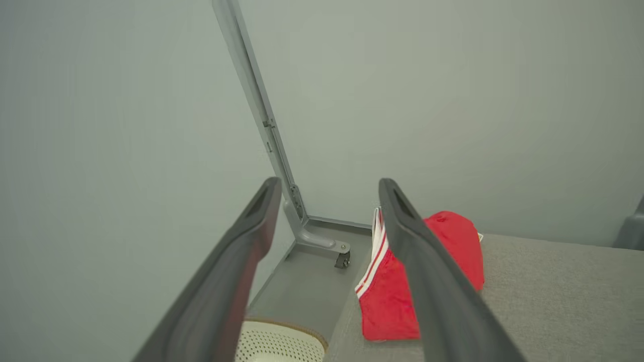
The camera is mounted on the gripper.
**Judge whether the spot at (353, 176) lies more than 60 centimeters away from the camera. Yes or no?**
Yes.

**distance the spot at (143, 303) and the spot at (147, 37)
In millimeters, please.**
508 millimeters.

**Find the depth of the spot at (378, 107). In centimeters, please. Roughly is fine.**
66 centimeters.

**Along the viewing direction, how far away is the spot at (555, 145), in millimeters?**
530 millimeters.

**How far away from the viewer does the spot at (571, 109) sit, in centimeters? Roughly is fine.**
49 centimeters.

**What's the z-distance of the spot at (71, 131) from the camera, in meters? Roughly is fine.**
0.35 meters.

